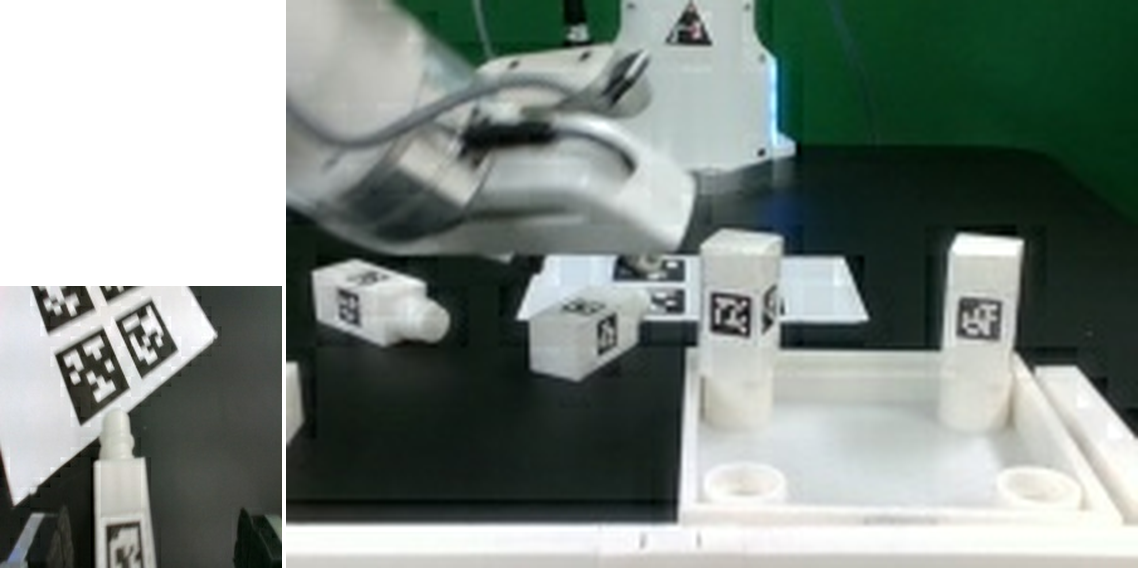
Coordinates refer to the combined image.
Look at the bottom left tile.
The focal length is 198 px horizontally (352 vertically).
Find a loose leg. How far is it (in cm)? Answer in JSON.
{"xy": [122, 500], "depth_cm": 11.2}
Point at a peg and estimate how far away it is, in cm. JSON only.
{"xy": [116, 435], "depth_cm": 13.0}
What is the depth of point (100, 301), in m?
0.204
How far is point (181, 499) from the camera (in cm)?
15.2
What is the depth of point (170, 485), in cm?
15.4
